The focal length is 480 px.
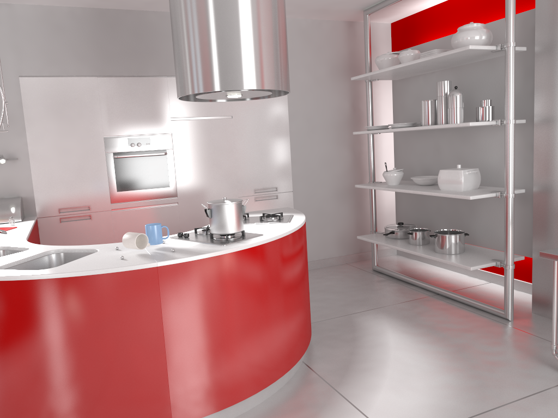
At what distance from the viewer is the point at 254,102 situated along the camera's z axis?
4766mm

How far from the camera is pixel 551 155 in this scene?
3.33 metres

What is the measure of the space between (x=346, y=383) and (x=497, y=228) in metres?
2.00

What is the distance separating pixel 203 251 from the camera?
2.29 metres

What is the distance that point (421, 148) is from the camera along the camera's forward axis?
4631mm

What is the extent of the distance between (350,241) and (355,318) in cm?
175

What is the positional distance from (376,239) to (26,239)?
2.95 m

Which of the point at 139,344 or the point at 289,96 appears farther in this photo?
the point at 289,96

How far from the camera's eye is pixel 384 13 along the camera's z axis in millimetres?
4864

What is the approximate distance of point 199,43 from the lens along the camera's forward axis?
246 centimetres

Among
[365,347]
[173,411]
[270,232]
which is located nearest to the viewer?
[173,411]

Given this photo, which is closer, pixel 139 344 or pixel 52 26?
pixel 139 344

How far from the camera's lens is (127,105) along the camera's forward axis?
4288 millimetres

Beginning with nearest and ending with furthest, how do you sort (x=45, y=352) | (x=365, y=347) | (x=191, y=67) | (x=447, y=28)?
(x=45, y=352) → (x=191, y=67) → (x=365, y=347) → (x=447, y=28)

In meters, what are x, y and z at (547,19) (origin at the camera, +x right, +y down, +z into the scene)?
(1.80, -1.28, 3.25)

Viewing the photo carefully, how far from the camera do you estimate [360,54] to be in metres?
5.19

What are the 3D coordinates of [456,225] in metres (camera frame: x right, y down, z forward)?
(1.59, 0.15, 4.32)

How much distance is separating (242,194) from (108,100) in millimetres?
1510

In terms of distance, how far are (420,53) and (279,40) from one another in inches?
77.0

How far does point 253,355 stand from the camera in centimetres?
246

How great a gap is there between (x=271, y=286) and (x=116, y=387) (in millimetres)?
885

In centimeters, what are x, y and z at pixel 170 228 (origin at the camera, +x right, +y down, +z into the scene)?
(-102, 18, 456)

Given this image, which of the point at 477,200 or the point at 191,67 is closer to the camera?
the point at 191,67
